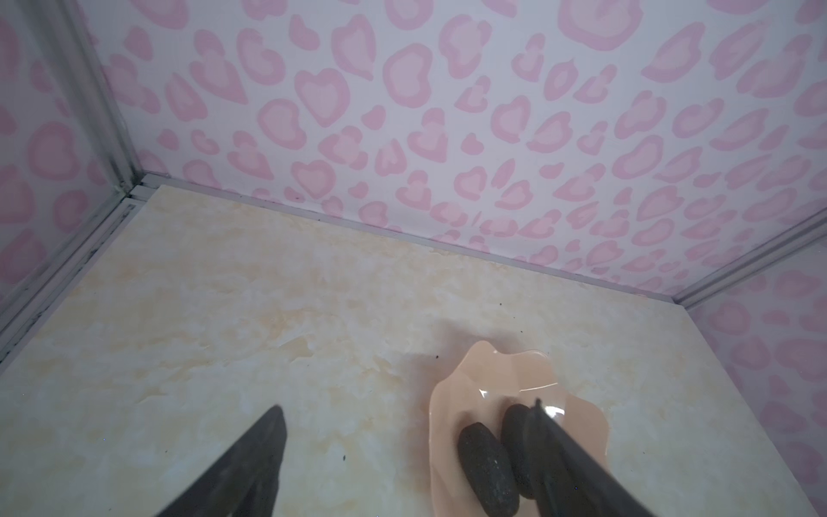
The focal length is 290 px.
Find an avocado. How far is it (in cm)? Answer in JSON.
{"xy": [483, 456], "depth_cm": 31.1}
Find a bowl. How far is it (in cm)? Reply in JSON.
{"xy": [495, 379], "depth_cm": 39.6}
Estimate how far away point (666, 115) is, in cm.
41.3
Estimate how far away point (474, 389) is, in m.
0.385
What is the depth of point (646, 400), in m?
0.490
